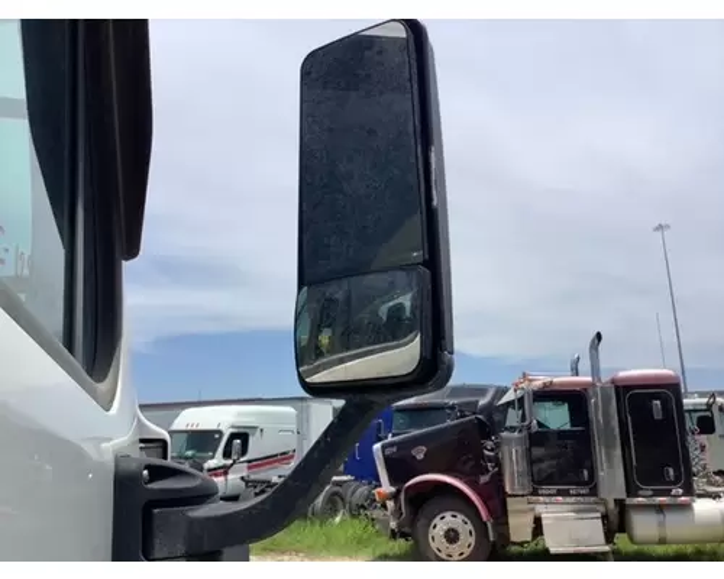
<question>what is distance of the mirror glass @ [358, 158] to the camera
Reply in plain English.</question>
<answer>The camera sees the mirror glass @ [358, 158] at a depth of 2.39 meters.</answer>
<question>what is distance of the mirror housing @ [374, 220] to the camera
Reply in plain English.</question>
<answer>The camera sees the mirror housing @ [374, 220] at a depth of 2.36 meters.</answer>
<question>what is distance of the mirror mounting arm @ [265, 508] to the camera
Reply in plain English.</question>
<answer>The camera sees the mirror mounting arm @ [265, 508] at a depth of 2.56 meters.</answer>
<question>what is distance of the spot at pixel [64, 55] to the camera
Reply in plain English.</question>
<answer>The camera sees the spot at pixel [64, 55] at a depth of 2.64 meters.</answer>
<question>what is distance of the black mirror frame @ [433, 238] to the camera
Reply in plain English.</question>
<answer>The camera sees the black mirror frame @ [433, 238] at a depth of 2.32 meters.</answer>
<question>what is distance of the spot at pixel [380, 191] to the camera
Reply in plain English.</question>
<answer>The camera sees the spot at pixel [380, 191] at a depth of 2.36 meters.</answer>
<question>Could you estimate how far the spot at pixel [70, 39] is from the camera? Reply in plain English.</question>
<answer>Seen from the camera, the spot at pixel [70, 39] lies at a depth of 2.65 meters.</answer>
<question>From this vantage point, how far off is the spot at pixel [361, 77]? Reply in plain English.</question>
<answer>The distance from the camera to the spot at pixel [361, 77] comes out to 2.43 meters.</answer>
